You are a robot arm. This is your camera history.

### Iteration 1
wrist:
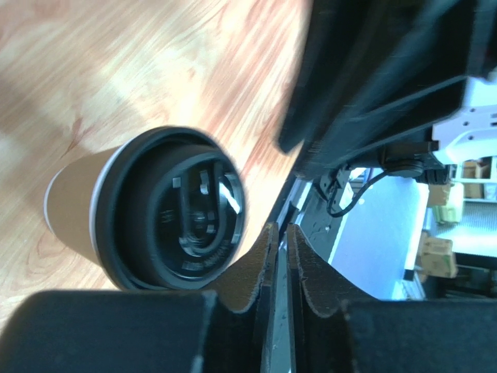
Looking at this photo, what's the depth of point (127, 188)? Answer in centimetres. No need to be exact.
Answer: Maybe 15 centimeters.
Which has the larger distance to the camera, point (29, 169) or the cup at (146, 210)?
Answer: Looks like point (29, 169).
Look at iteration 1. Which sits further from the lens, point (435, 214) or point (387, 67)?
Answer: Point (435, 214), it's more distant.

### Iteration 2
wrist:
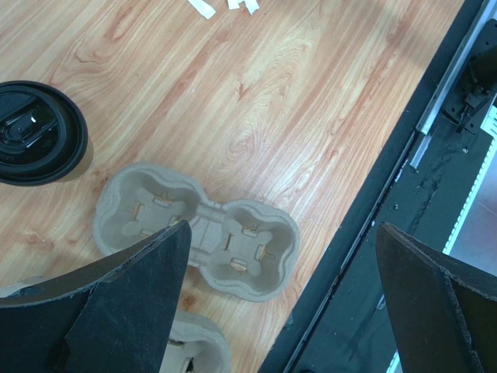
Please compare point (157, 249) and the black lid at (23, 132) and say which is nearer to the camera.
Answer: Point (157, 249), it seems.
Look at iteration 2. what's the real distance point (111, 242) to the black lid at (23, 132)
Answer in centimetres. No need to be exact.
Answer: The distance is about 13 centimeters.

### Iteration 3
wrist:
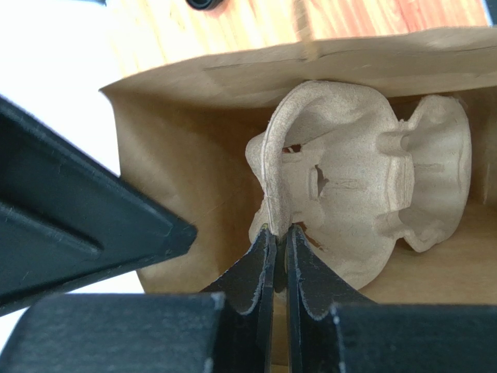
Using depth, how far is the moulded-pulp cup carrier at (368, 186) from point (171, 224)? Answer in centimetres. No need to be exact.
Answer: Roughly 10 centimeters.
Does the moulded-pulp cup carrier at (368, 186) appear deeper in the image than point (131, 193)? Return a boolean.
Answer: true
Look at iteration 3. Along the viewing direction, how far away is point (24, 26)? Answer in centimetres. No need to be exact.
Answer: Point (24, 26) sits about 73 centimeters away.

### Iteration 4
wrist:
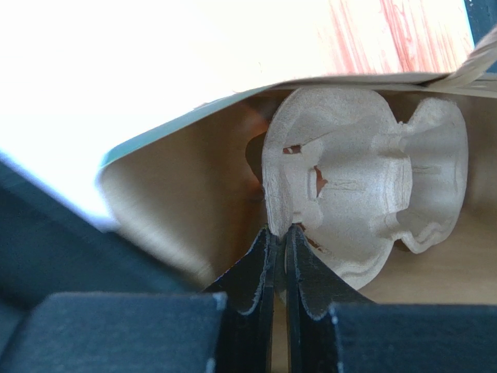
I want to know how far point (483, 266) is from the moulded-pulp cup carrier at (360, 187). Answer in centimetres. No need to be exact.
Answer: They're about 9 centimeters apart.

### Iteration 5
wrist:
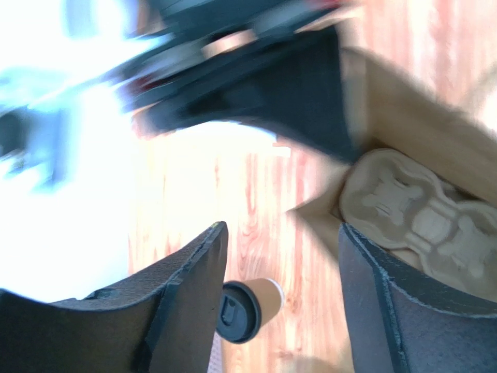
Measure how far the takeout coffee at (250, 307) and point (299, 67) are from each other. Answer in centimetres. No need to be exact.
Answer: Around 38 centimeters.
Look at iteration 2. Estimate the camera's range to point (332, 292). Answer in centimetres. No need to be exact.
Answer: About 43 centimeters from the camera.

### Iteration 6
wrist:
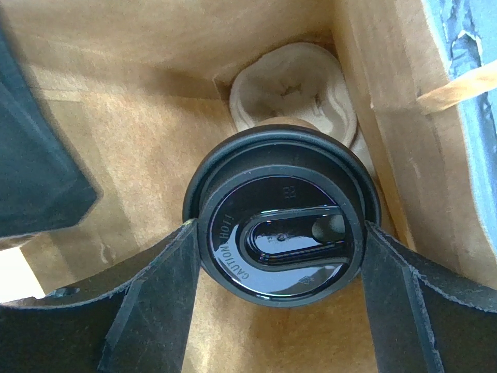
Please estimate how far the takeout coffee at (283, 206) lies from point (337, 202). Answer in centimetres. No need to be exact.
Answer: About 2 centimeters, straight-line.
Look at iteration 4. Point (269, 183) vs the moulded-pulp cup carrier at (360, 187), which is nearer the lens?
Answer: point (269, 183)
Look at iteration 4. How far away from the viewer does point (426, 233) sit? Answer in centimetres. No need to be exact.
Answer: The camera is 18 centimeters from point (426, 233).
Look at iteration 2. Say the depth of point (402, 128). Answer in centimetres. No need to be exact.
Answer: 48 centimeters or so.
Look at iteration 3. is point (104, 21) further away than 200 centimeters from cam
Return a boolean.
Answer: false
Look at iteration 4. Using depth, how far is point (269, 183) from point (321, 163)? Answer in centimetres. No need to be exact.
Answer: The distance is about 4 centimeters.
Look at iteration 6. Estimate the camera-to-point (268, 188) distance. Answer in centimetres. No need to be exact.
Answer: Around 13 centimeters.
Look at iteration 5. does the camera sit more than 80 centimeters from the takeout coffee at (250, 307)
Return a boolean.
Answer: false
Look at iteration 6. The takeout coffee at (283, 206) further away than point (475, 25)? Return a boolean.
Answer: false
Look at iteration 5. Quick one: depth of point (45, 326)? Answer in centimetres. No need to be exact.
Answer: It's about 4 centimeters away.
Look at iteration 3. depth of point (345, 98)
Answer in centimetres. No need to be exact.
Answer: The camera is 14 centimeters from point (345, 98).
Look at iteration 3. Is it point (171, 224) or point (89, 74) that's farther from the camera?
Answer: Point (89, 74) is the farther one.
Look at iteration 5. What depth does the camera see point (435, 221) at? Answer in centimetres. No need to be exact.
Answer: The camera is 39 centimeters from point (435, 221).
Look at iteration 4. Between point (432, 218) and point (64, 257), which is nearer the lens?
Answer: Point (64, 257) is closer to the camera.
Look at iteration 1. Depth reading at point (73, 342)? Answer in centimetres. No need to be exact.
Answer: Depth: 3 centimeters.
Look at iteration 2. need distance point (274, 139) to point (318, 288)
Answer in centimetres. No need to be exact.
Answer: Estimated: 20 centimeters.
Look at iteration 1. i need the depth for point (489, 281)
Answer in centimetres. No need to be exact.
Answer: 363 centimeters, roughly.
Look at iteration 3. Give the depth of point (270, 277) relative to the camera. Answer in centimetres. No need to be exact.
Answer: I'd estimate 9 centimeters.
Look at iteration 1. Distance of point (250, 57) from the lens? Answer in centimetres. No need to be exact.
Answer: 35 centimeters, roughly.
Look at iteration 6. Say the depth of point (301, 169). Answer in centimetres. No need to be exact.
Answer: Depth: 12 centimeters.
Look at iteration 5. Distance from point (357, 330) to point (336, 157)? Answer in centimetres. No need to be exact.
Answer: About 10 centimeters, straight-line.
